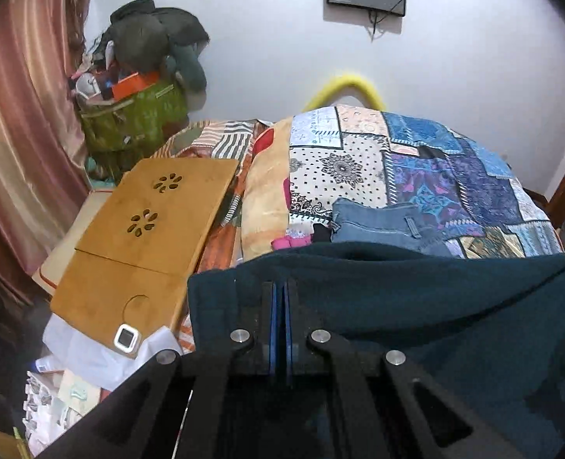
Depth comparison between the wooden lap desk @ (144, 231) and the surface at (396, 118): which is farther?
Answer:
the surface at (396, 118)
Tell me whether the surface at (406, 191) is closer to the camera than the surface at (336, 199).
Answer:
no
I want to know how far the surface at (443, 222) is from the camera. I need it in mm.
Answer:
~407 mm
Which object, the surface at (120, 227) or the surface at (303, 89), has more distance to the camera?
Answer:
the surface at (303, 89)
So how far away from us is the surface at (121, 270) in this picture in mm?
Answer:
~378 mm
Could you tell me how far apart the wooden lap desk @ (144, 231) and the surface at (396, 118) really are in mm?
Answer:
~711 mm
